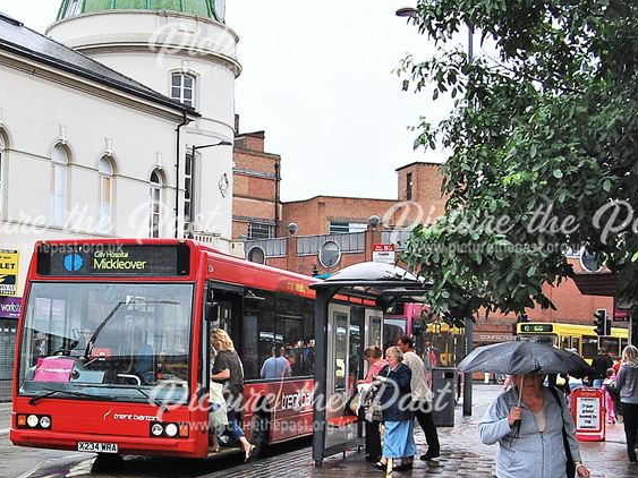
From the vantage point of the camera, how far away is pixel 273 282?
16.1m

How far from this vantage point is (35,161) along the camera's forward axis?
120ft

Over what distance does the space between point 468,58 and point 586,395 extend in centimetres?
793

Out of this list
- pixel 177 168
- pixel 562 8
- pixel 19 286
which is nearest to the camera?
pixel 562 8

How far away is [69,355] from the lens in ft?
43.5

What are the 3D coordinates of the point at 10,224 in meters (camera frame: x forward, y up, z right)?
(35.57, 0.46, -9.94)

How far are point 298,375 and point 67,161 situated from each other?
77.6 feet

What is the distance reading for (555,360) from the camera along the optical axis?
7136 mm

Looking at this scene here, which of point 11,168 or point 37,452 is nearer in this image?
point 37,452

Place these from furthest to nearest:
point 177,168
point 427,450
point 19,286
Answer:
point 177,168 > point 19,286 > point 427,450

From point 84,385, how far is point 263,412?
322 cm

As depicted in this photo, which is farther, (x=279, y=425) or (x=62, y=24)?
(x=62, y=24)

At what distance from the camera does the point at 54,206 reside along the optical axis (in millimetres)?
37861

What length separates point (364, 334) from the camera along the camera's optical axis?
17.9 metres

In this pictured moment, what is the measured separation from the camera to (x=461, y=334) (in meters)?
36.5

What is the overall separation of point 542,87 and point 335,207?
201 ft

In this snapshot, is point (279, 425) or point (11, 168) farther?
point (11, 168)

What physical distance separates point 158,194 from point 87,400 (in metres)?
31.1

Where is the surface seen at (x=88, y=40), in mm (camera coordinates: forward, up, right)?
(46006, 8296, -9598)

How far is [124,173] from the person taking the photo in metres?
41.2

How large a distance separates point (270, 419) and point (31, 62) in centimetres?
2362

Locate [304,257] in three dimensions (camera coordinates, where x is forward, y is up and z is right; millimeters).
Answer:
(69383, -1169, -928)

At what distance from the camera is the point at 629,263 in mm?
11631
